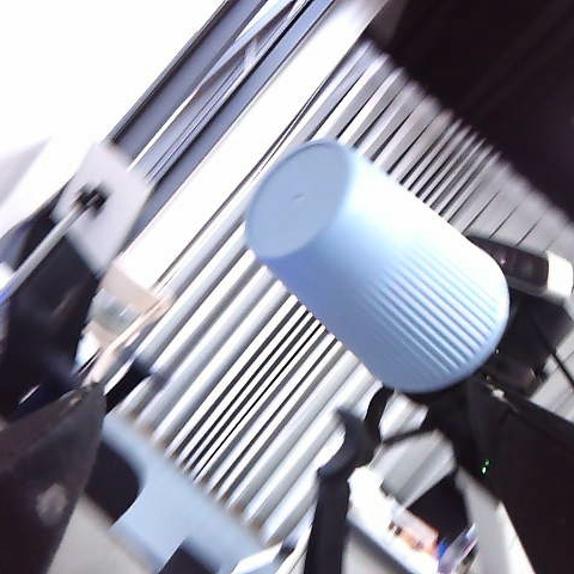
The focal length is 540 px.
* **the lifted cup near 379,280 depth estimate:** 295 millimetres.
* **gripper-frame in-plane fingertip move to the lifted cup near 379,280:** 50 millimetres right; 28 millimetres down.
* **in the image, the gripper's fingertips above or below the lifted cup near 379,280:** Below.
